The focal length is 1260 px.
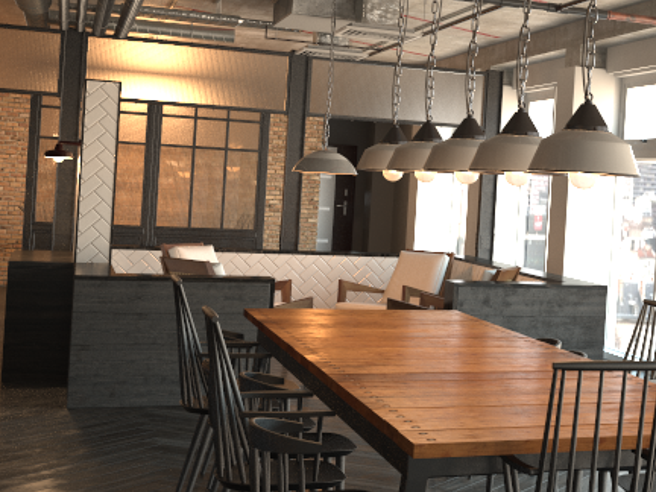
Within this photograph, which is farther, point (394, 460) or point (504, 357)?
point (504, 357)

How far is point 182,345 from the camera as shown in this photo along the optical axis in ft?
19.7

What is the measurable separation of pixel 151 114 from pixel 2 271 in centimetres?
441

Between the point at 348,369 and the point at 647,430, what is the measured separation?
148 centimetres

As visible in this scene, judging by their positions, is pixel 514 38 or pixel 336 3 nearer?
pixel 336 3

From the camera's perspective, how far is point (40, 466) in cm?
702

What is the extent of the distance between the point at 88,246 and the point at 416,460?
6.34 metres

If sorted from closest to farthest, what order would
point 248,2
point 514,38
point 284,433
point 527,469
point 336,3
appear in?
point 527,469 → point 284,433 → point 336,3 → point 248,2 → point 514,38

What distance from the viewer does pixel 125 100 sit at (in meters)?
12.8

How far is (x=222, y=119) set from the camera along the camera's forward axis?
13980 mm

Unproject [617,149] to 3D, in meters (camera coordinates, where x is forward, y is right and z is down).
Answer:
(3.84, 0.86, -0.30)

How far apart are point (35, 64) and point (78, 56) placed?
0.35 meters

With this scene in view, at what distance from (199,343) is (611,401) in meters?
2.53

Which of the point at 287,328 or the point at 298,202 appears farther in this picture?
the point at 298,202

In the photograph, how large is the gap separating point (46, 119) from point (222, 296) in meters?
5.52

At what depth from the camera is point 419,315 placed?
707 cm

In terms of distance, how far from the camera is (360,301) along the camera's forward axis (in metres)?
12.5

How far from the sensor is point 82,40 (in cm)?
1270

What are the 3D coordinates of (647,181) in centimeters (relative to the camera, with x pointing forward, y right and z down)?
(1089, 273, -56)

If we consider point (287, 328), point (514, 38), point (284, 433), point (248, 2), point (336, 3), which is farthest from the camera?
point (514, 38)

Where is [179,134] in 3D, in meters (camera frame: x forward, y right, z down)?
(13.94, -1.41, -1.15)

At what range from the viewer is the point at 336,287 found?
12.4 meters

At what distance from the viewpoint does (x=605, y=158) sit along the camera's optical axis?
3806 millimetres
